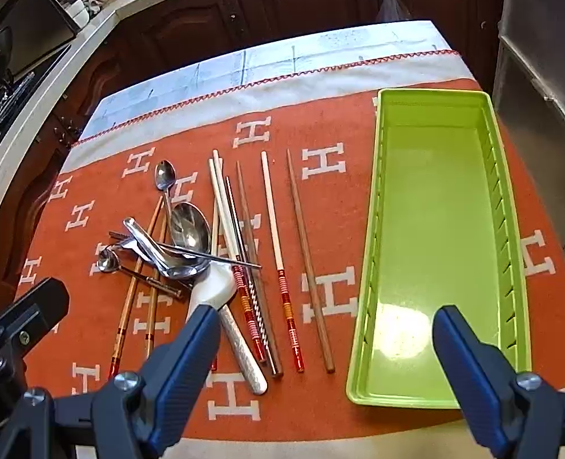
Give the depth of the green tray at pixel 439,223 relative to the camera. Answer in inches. I'd estimate 11.2 inches.
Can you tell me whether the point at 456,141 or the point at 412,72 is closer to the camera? Pretty sure it's the point at 456,141.
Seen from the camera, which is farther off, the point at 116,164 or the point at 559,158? I'd go with the point at 559,158.
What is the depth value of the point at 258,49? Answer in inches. About 21.6 inches from the camera.
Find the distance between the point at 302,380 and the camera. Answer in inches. Looks like 9.9 inches.
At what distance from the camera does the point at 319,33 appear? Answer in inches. I'd estimate 20.8 inches.
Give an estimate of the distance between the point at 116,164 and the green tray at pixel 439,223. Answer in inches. Around 17.3 inches, point to point.
